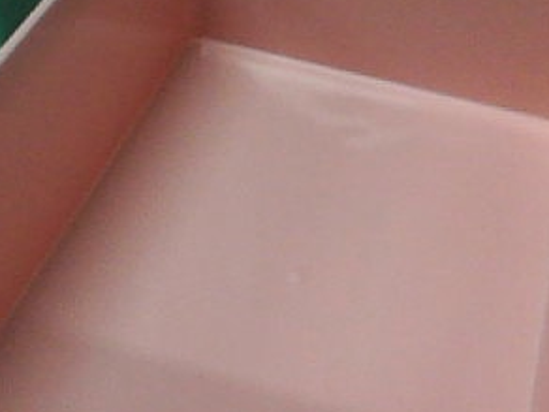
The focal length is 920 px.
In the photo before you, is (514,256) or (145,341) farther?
(514,256)

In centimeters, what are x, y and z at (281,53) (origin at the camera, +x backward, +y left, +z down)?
(-52.2, -0.4, -8.4)

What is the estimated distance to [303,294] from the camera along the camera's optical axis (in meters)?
0.406

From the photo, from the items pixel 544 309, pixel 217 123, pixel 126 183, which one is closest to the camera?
pixel 544 309

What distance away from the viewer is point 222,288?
40.6cm

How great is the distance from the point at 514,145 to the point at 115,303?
8.82 inches

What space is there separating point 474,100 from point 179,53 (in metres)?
0.163

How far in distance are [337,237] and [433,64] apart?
124 millimetres

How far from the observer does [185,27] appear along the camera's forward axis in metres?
0.518

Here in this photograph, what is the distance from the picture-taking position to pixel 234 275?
1.350 feet

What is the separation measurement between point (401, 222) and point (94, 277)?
0.145 meters

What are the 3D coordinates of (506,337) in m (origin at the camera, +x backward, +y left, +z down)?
(-0.396, -0.101, 0.057)

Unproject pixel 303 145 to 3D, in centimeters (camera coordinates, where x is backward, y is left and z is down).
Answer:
(-47.5, -1.5, -3.1)

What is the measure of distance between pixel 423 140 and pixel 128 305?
0.596ft

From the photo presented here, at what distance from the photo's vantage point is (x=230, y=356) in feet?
1.248

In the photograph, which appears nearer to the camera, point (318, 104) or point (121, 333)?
point (121, 333)

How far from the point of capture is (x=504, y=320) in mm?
403

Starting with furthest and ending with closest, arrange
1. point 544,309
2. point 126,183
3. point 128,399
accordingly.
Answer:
point 126,183 → point 544,309 → point 128,399

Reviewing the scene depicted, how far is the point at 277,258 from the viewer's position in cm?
42.0

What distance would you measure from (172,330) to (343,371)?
7.4 centimetres

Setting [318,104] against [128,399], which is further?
[318,104]

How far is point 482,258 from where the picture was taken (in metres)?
0.428

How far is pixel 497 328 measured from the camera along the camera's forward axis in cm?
40.0
